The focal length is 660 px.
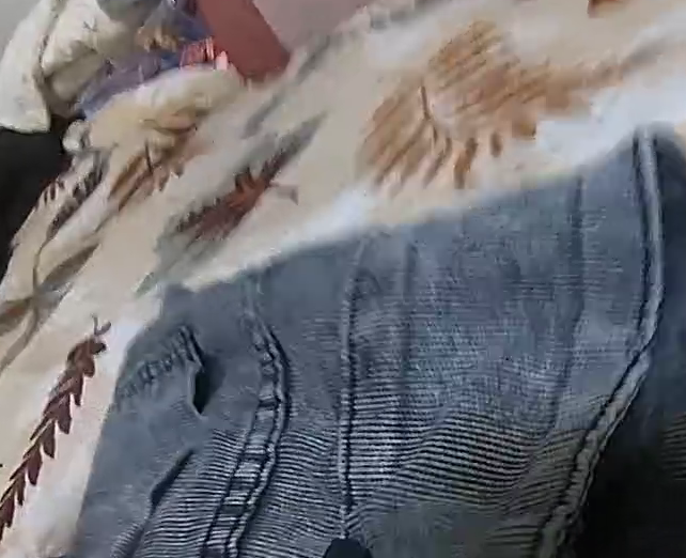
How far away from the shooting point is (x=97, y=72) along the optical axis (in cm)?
73.4

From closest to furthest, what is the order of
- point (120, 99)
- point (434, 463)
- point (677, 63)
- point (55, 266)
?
point (434, 463) < point (677, 63) < point (55, 266) < point (120, 99)

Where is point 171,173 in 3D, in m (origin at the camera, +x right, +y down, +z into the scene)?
(-0.156, -0.095, 0.571)

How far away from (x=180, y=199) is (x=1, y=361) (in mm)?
233

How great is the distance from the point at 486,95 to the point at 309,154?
0.401 feet

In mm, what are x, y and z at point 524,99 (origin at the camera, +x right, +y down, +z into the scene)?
(78, -83, 285)

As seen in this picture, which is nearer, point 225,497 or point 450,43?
point 225,497

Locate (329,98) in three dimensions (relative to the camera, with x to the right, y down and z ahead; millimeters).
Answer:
(-14, -123, 441)

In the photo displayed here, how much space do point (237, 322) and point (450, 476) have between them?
0.096 meters

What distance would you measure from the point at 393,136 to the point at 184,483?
0.219 meters

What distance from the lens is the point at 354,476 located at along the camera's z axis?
135 mm

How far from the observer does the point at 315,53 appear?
1.783ft

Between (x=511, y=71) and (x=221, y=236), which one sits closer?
(x=511, y=71)

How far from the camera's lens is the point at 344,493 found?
13.4cm

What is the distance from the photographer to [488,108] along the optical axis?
0.981 ft

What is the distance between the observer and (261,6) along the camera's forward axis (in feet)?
1.956

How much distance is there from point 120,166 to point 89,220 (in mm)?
69

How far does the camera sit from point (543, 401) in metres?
0.116

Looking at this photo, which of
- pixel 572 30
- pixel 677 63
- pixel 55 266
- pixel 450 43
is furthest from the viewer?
pixel 55 266

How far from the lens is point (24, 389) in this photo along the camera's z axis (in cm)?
46.3

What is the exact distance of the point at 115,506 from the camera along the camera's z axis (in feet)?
0.669

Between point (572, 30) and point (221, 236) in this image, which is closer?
point (572, 30)

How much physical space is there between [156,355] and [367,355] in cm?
10.9
